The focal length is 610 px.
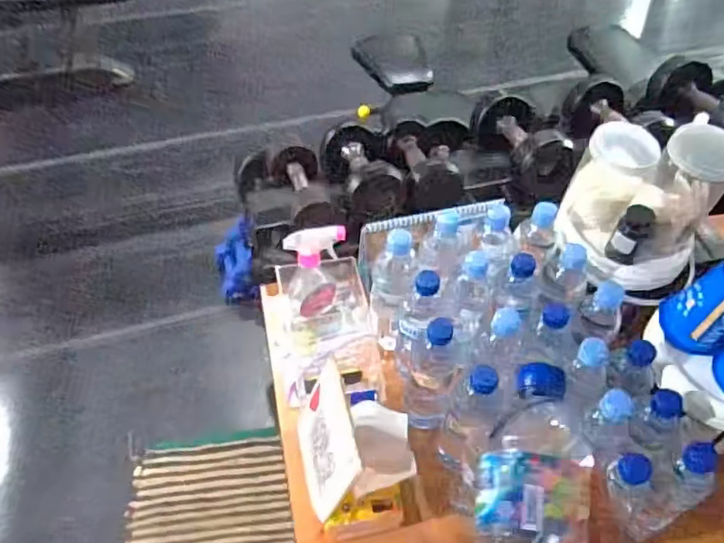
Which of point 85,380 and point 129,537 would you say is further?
point 85,380

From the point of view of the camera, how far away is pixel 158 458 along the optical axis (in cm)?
168.9

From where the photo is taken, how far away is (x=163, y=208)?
2491mm

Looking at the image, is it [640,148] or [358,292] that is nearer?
[640,148]

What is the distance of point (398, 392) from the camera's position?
2.999ft

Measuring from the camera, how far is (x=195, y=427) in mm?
2026

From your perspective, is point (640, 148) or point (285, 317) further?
point (285, 317)

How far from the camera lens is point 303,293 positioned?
100.1 centimetres

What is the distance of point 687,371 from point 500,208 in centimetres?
33.2

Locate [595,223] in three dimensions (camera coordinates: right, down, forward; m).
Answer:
(0.347, -0.071, 0.894)

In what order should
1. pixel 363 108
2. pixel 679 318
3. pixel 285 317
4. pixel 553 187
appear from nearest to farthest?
pixel 679 318, pixel 285 317, pixel 553 187, pixel 363 108

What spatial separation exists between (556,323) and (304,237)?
0.383 metres

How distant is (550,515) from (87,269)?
7.394 feet

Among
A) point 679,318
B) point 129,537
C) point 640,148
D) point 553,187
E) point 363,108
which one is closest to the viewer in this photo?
point 679,318

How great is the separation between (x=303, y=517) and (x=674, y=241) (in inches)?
25.43

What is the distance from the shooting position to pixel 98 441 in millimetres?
1941

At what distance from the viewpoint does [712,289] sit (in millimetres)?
708

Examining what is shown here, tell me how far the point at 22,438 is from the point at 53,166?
1.131 m

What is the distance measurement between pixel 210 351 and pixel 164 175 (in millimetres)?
860

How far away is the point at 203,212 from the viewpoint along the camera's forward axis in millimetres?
2488

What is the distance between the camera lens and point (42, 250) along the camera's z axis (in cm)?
225.2

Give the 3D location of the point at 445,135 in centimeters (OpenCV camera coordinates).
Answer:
(23.5, -38.0, 170.3)

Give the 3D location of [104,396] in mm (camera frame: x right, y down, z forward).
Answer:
(-827, 404, 2012)
